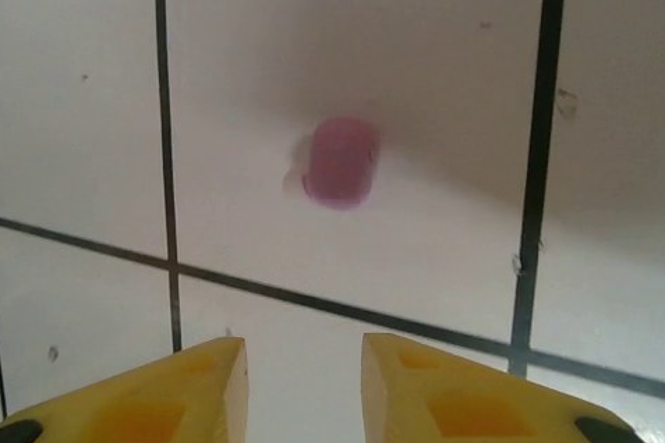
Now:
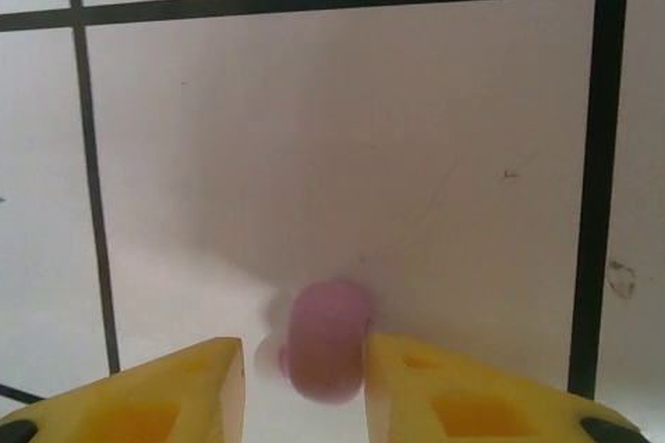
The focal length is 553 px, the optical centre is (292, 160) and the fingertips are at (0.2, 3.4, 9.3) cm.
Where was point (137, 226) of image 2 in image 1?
[196, 89]
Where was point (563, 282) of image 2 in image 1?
[523, 110]
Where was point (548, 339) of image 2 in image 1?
[510, 163]
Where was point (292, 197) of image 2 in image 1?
[318, 53]
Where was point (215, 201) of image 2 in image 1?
[258, 62]
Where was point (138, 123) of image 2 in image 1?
[201, 4]
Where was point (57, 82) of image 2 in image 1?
out of view
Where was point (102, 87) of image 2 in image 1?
out of view
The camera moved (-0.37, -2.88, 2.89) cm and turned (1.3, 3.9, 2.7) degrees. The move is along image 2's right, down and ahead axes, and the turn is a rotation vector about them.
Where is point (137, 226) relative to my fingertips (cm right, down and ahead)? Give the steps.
Match in image 1: (196, 89)
Lens distortion: small
With the camera's turn undone = (196, 89) rotated by (-1.3, -3.9, -2.7) degrees = (154, 106)
Shift in y = 106 - 226 = -120 px
Pixels from centre = 106 - 160 = -54 px
Depth = (focal length * move down - pixels from centre * move ahead) / shift = (553 * (-2.88) - (-54) * 2.89) / (-120) = (-1592.64 - (-156.06)) / (-120) = -1436.58 / (-120) = 12.0 cm
Right of the camera = (x - centre x) * depth / focal length = (137 - 292) * 12.0 / 553 = -3.4 cm
Down from the camera = (y - centre y) * depth / focal length = (226 - 160) * 12.0 / 553 = 1.4 cm
From the fingertips = (right, down, depth) - fingertips = (-3.4, 1.4, 12.0) - (0.2, 3.4, 9.3) = (-3.6, -2.0, 2.7) cm
Is that point where the fingertips would close? no
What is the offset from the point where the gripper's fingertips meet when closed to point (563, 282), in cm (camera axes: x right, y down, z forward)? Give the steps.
Match in image 1: (523, 110)
Lens distortion: small
With the camera's turn undone = (523, 110) rotated by (-1.3, -3.9, -2.7) degrees = (477, 114)
Shift in y = 114 - 282 = -168 px
Pixels from centre = 114 - 160 = -46 px
Depth = (focal length * move down - pixels from centre * move ahead) / shift = (553 * (-2.88) - (-46) * 2.89) / (-168) = (-1592.64 - (-132.94)) / (-168) = -1459.7 / (-168) = 8.7 cm
Right of the camera = (x - centre x) * depth / focal length = (563 - 292) * 8.7 / 553 = 4.3 cm
Down from the camera = (y - centre y) * depth / focal length = (282 - 160) * 8.7 / 553 = 1.9 cm
From the fingertips = (right, down, depth) - fingertips = (4.3, 1.9, 8.7) - (0.2, 3.4, 9.3) = (4.1, -1.5, -0.6) cm
Is that point where the fingertips would close? maybe
